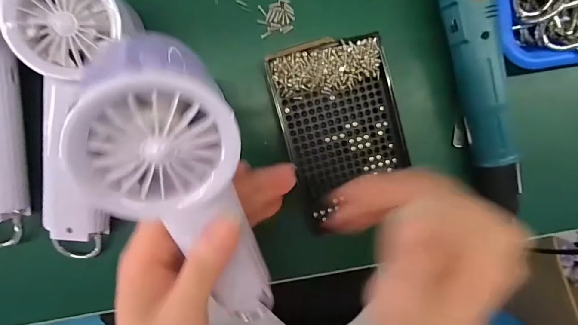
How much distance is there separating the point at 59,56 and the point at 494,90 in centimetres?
28.4

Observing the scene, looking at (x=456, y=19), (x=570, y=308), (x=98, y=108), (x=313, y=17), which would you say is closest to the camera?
(x=98, y=108)

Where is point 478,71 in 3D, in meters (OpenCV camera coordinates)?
(0.137, -0.066, 0.241)

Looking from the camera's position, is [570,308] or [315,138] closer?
[315,138]

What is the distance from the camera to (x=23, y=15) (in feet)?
0.608

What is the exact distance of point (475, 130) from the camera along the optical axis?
0.848 ft

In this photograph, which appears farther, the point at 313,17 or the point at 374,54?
the point at 313,17

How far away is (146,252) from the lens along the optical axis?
178 mm

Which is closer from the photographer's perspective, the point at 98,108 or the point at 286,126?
the point at 98,108

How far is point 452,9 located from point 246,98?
16.6 cm

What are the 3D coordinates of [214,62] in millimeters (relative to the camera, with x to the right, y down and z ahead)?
(-60, -81, 270)

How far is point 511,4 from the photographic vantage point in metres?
0.245

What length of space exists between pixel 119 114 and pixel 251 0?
18.0 cm

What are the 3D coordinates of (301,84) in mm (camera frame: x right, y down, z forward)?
(9, -57, 245)

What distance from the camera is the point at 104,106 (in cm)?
11.4

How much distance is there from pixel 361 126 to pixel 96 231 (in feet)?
0.679

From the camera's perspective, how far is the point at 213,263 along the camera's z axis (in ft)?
0.561

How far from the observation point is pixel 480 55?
23.7 centimetres

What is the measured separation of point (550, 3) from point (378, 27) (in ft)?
0.403

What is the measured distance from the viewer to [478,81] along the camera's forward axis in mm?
244

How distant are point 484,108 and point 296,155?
0.472ft

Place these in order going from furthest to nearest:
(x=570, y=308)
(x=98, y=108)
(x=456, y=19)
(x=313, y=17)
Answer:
(x=570, y=308)
(x=313, y=17)
(x=456, y=19)
(x=98, y=108)

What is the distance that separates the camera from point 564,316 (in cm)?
70.5
